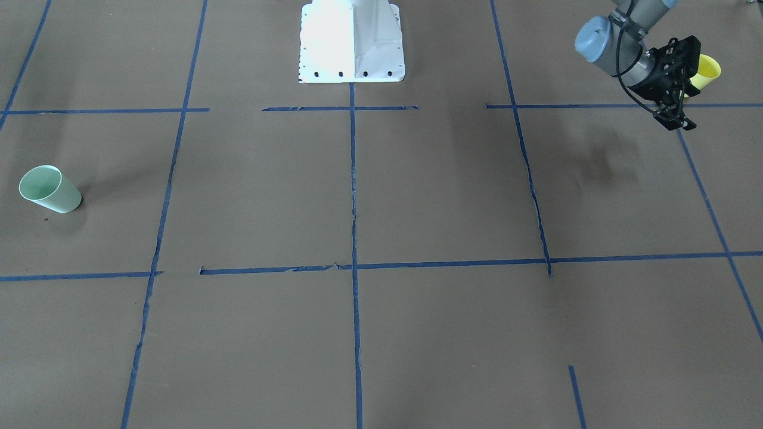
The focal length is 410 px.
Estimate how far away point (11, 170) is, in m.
0.89
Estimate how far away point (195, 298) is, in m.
0.80
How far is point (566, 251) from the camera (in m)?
0.87
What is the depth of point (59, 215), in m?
0.85
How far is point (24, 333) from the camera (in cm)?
75.4
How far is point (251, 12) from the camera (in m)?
1.11
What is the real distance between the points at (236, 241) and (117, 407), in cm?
35.0
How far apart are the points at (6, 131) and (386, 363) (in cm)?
98.3
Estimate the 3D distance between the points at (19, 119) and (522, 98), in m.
1.18
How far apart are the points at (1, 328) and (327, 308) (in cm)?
59.4
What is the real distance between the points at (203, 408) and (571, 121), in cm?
100.7
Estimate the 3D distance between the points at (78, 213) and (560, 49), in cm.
122.5
